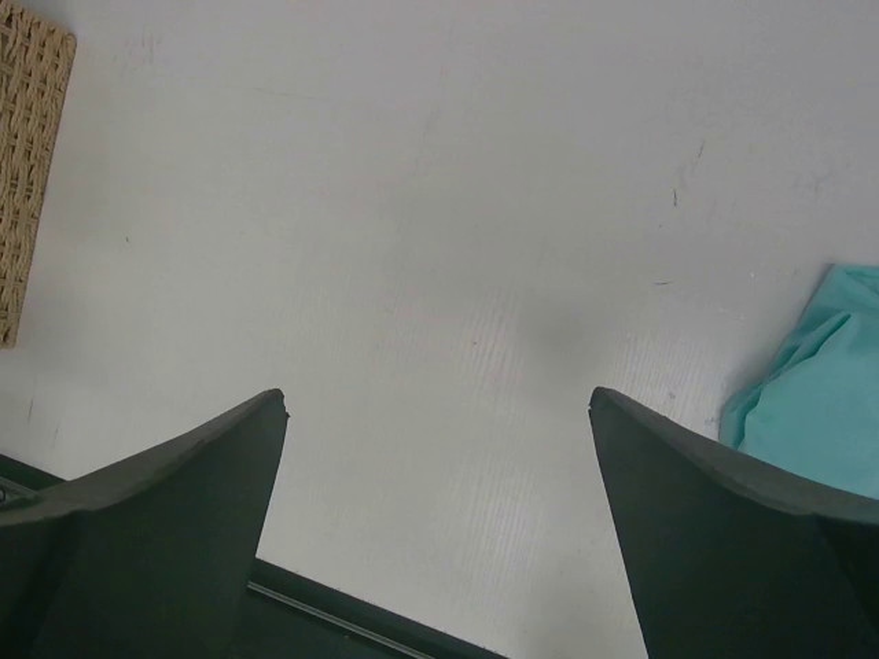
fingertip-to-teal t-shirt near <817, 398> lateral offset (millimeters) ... right 257
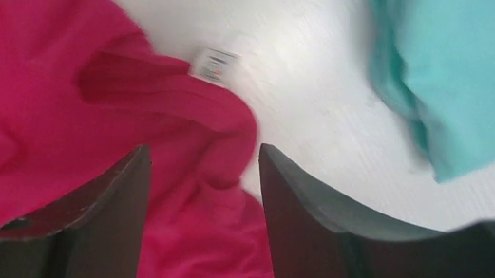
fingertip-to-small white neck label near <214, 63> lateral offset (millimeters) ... right 6
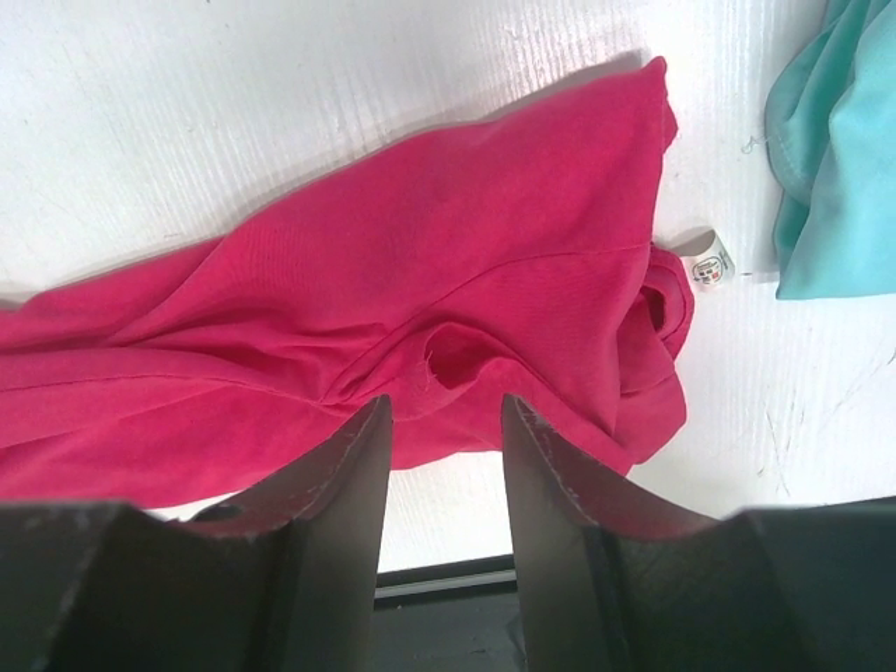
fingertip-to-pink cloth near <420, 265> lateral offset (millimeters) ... left 12
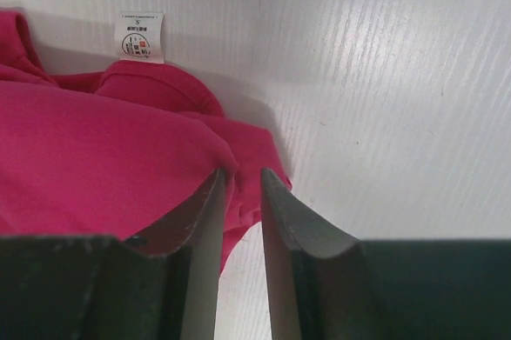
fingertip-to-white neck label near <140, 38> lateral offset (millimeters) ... left 55
